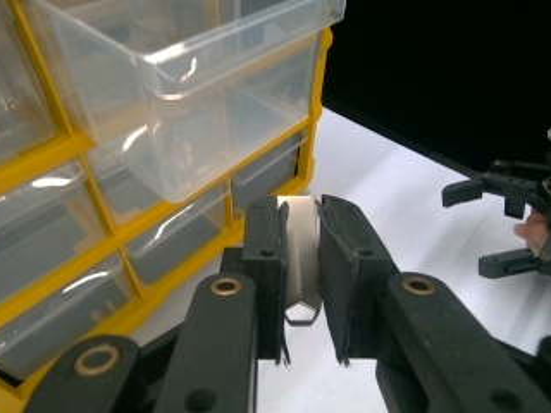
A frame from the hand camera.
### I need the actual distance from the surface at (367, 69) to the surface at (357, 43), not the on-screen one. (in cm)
10.5 cm

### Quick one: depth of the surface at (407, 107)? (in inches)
57.2 in

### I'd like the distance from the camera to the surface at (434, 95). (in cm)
135.3 cm

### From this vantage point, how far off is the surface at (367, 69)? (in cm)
147.5 cm

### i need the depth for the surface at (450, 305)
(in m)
0.065 m

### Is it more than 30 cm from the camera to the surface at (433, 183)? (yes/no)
Yes

